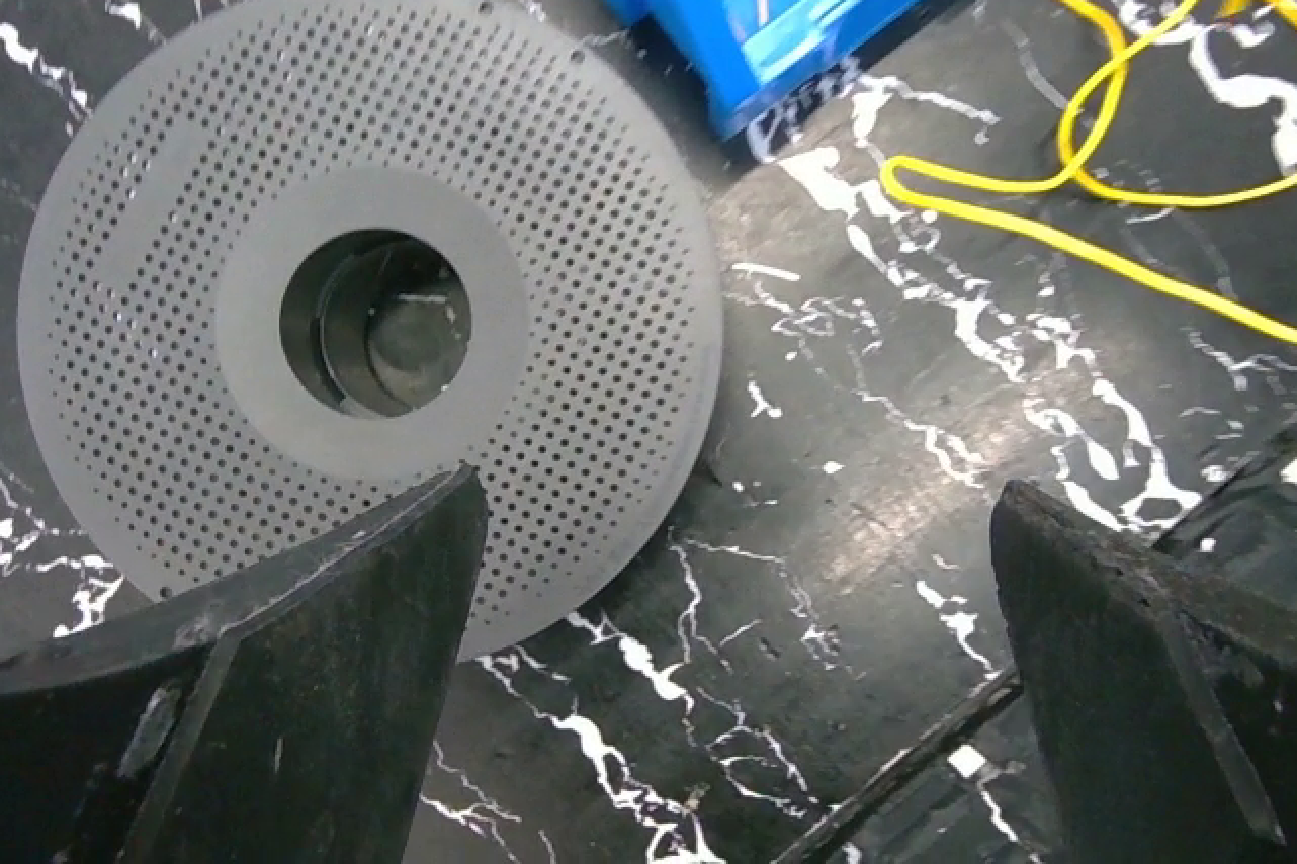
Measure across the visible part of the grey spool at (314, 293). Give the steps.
True size: about 19.7 cm
Opposite edges: (31, 238), (716, 372)
Size in the image = sqrt((716 - 31)^2 + (372 - 238)^2) = 698 px
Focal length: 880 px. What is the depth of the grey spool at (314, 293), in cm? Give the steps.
Depth = focal length * true size / size in the image = 880 * 19.7 / 698 = 24.8 cm
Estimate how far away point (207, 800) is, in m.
0.075
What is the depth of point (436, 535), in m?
0.127
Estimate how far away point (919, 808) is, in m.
0.319
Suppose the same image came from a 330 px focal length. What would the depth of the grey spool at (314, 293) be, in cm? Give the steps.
Depth = focal length * true size / size in the image = 330 * 19.7 / 698 = 9.3 cm
